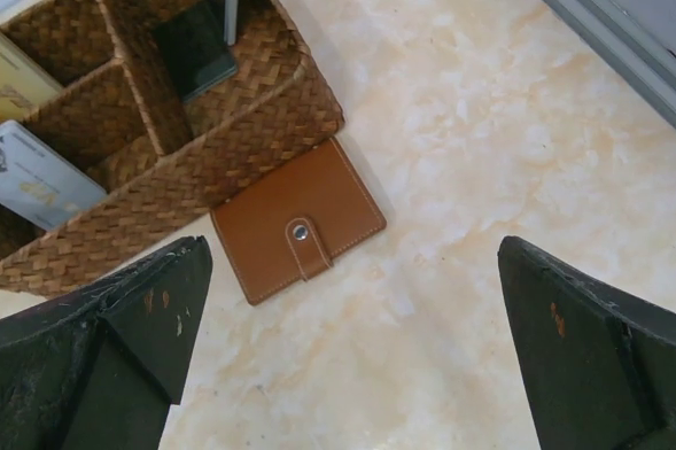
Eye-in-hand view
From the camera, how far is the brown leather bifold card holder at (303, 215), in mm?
The brown leather bifold card holder at (303, 215) sits about 333 mm away.
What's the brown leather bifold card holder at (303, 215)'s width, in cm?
roughly 10.2 cm
